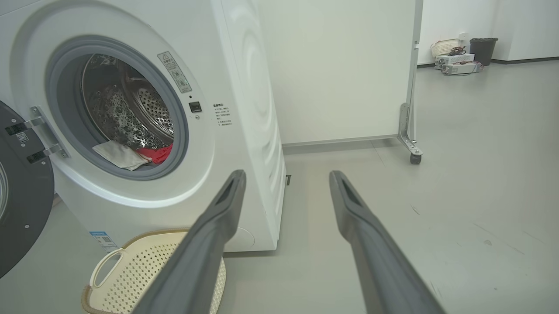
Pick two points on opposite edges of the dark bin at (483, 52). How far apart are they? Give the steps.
Physical span ≈ 24.5 cm
Edges: (469, 52), (493, 52)
Span in pixels = 493 − 469 = 24 px
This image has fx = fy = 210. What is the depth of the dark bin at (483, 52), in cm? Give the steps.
Depth = focal length × physical span ÷ span in pixels = 210 × 24.5 ÷ 24 = 214.4 cm
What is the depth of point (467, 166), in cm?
83.9
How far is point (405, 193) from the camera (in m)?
0.774
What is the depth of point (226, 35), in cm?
37.8
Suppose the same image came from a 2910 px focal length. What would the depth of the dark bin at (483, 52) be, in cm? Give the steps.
Depth = focal length × physical span ÷ span in pixels = 2910 × 24.5 ÷ 24 = 2970.6 cm
